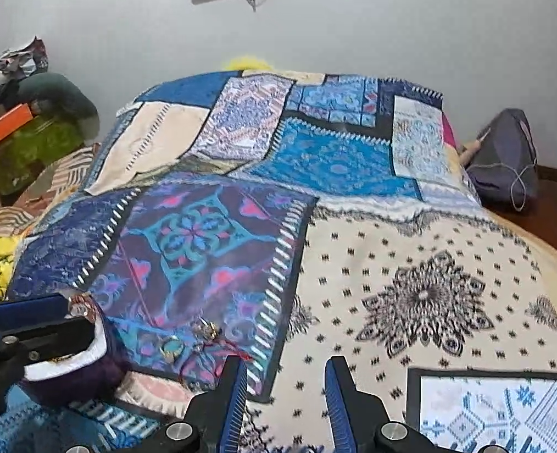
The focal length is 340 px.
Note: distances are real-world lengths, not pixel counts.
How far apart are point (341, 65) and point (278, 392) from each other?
4.631ft

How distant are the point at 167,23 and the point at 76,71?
59.4cm

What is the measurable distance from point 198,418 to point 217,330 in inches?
7.20

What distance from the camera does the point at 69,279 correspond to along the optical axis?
0.305 metres

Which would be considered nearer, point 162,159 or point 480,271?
point 480,271

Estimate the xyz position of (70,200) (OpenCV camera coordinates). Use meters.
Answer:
(-0.359, -0.059, 0.512)

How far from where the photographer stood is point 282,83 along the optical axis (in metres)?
0.754

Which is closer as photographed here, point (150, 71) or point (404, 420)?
point (404, 420)

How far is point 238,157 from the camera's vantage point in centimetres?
60.5

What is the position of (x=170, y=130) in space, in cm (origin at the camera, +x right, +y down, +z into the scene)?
(-23.0, -21.3, 69.0)

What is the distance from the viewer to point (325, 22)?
4.010 feet

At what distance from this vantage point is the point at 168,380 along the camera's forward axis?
220 mm

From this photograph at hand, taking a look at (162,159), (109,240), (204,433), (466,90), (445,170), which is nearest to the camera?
(204,433)

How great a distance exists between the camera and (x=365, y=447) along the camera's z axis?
6.5 cm

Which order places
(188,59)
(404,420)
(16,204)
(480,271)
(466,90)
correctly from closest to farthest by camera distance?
1. (404,420)
2. (480,271)
3. (16,204)
4. (466,90)
5. (188,59)

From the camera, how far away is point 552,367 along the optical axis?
14.0 centimetres

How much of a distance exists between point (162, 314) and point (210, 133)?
0.488 m

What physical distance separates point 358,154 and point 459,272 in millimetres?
427

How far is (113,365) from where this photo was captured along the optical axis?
21.1 centimetres

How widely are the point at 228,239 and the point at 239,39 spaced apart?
4.332 ft

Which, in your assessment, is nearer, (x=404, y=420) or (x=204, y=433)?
(x=204, y=433)

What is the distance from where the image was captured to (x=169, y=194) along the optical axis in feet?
1.224

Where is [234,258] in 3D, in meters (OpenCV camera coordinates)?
(-0.039, 0.027, 0.294)
